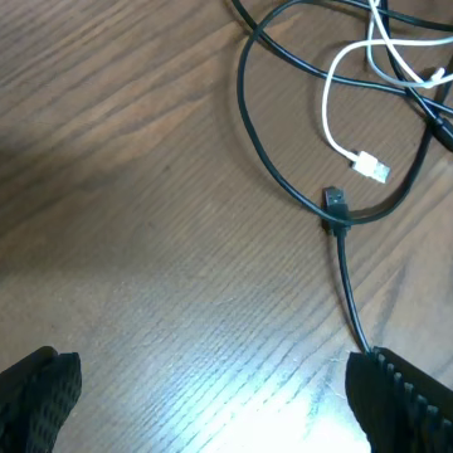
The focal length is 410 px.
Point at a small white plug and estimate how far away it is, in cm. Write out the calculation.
Position in the image: (368, 165)
Edges: (357, 159), (387, 175)
Apparent size = √((387 - 357)² + (175 - 159)²) = 34 px
True size ≈ 2.6 cm
Depth = focal length × true size / apparent size = 410 × 2.6 / 34 = 31.4 cm
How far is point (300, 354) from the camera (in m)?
0.263
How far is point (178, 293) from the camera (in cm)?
25.3
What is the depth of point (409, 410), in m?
0.074
